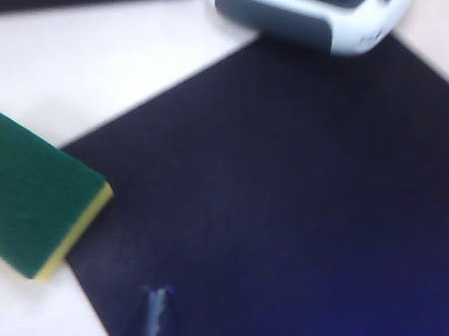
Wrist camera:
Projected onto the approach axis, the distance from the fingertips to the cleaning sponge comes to 152 mm.
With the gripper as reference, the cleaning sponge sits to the left.
